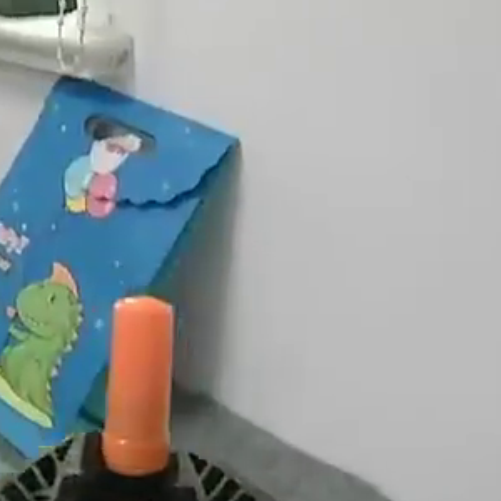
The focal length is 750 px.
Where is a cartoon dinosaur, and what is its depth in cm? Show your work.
Location: (44, 333)
Opposite edges: (23, 398), (62, 266)
Span in pixels = √((62 - 23)² + (398 - 266)²) = 138 px
Physical span ≈ 10.2 cm
Distance = focal length · physical span / span in pixels = 750 · 10.2 / 138 = 55.4 cm
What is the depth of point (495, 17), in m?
0.384
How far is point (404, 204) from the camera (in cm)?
44.7
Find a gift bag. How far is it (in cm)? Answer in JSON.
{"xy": [111, 177], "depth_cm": 56.0}
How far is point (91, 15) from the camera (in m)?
0.576
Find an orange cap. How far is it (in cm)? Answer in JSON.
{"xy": [144, 403], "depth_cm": 12.0}
